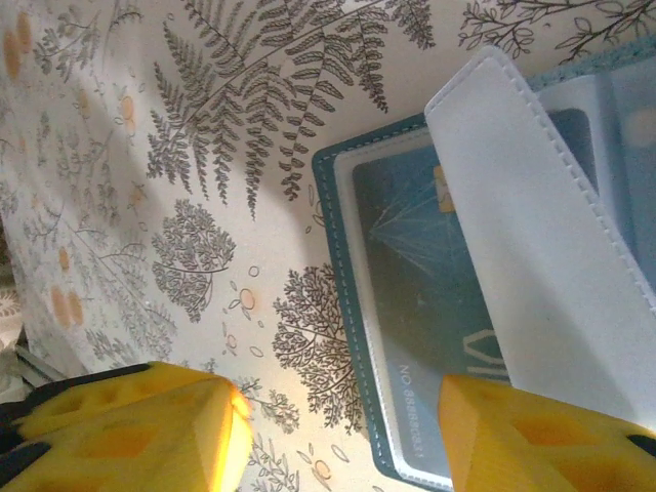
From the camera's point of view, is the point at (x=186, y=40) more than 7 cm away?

Yes

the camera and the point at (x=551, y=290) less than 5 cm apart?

No

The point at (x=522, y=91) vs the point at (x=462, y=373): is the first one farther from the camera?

No

